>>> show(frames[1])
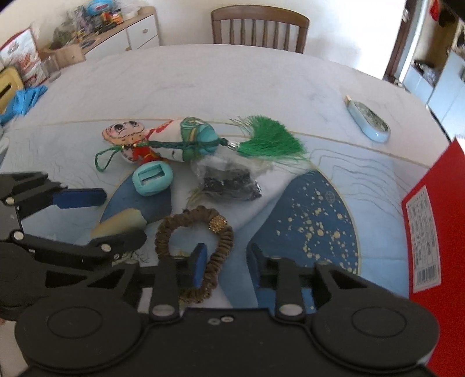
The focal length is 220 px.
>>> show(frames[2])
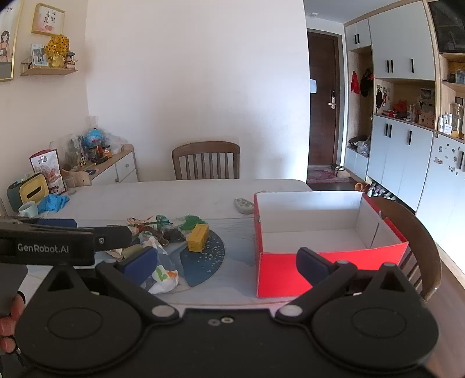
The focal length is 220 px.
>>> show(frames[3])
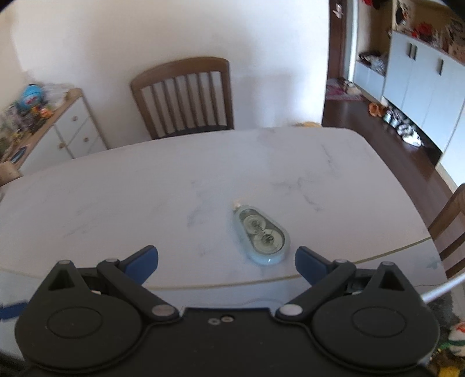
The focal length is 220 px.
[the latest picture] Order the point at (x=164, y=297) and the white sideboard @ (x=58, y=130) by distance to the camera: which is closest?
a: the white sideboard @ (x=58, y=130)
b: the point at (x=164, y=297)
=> b
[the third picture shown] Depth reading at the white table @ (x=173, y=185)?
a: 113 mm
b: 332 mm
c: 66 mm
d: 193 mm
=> b
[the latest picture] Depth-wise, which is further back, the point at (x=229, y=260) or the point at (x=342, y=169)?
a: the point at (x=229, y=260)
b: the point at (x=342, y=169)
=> b
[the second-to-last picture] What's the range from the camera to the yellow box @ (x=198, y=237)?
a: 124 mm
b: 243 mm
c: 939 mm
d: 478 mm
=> d
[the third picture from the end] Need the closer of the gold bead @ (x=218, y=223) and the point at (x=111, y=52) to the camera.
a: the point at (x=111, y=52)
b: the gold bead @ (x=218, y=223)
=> b
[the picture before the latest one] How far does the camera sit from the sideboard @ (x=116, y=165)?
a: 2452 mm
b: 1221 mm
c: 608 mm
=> b
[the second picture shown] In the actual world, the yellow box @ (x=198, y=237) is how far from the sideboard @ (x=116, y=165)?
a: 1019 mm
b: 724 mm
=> a
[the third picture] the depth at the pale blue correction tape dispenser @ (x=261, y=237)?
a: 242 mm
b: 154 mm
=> a
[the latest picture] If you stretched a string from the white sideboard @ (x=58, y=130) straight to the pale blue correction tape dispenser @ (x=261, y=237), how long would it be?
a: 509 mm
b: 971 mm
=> b
